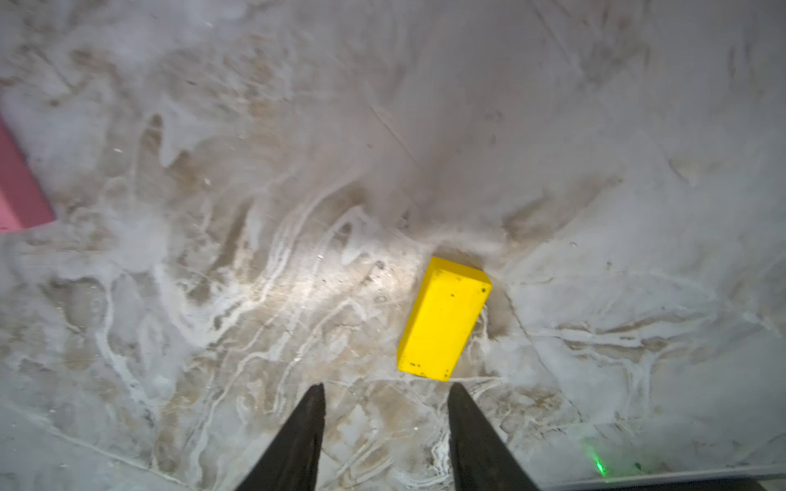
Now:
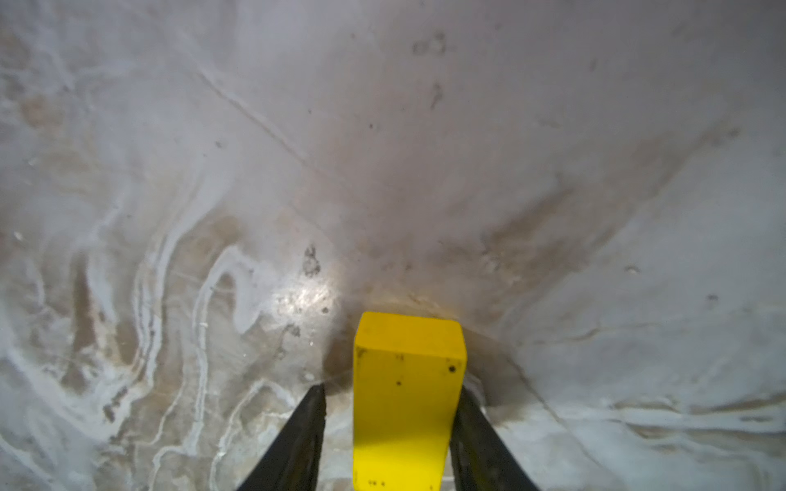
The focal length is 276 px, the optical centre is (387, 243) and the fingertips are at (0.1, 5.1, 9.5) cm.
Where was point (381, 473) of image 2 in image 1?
[420, 357]
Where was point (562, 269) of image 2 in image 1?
[539, 240]
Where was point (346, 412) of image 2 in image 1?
[399, 326]
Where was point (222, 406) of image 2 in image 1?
[312, 319]
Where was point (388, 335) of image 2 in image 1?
[450, 266]
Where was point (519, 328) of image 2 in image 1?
[513, 273]
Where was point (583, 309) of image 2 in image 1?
[548, 265]
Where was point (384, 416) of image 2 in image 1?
[437, 317]
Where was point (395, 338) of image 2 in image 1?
[454, 268]
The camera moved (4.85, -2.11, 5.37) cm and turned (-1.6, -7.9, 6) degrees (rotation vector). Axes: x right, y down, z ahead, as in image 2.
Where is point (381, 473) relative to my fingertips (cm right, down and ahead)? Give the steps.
Same point in image 1: (420, 357)
Lens distortion: small
Without the rotation = (420, 357) rotated by (1.6, 7.9, -6) degrees = (471, 345)
Parallax in y = 345 - 473 = -128 px
Pixels from centre = 345 - 243 = 102 px
Depth = (focal length * move down - pixels from centre * move ahead) / parallax = (276 * (-2.11) - 102 * 5.37) / (-128) = (-582.36 - 547.74) / (-128) = -1130.1 / (-128) = 8.8 cm
Right of the camera ~ -0.2 cm
Down from the camera ~ 6.9 cm
From the fingertips = (right, down, depth) - fingertips = (-0.2, 6.9, 8.8) - (0.1, 5.1, 9.5) = (-0.3, 1.8, -0.7) cm
Between the fingers? maybe
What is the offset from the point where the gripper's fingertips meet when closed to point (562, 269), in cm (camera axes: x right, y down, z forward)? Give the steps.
Same point in image 1: (539, 240)
Lens distortion: small
Without the rotation = (539, 240) rotated by (1.6, 7.9, -6) degrees = (592, 212)
Parallax in y = 212 - 269 = -57 px
Pixels from centre = 212 - 243 = -31 px
Depth = (focal length * move down - pixels from centre * move ahead) / parallax = (276 * (-2.11) - (-31) * 5.37) / (-57) = (-582.36 - (-166.47)) / (-57) = -415.89 / (-57) = 7.3 cm
Right of the camera = (x - centre x) * depth / focal length = (562 - 387) * 7.3 / 276 = 4.6 cm
Down from the camera = (y - centre y) * depth / focal length = (269 - 243) * 7.3 / 276 = 0.7 cm
From the fingertips = (right, down, depth) - fingertips = (4.6, 0.7, 7.3) - (0.1, 5.1, 9.5) = (4.5, -4.4, -2.2) cm
Between the fingers? no
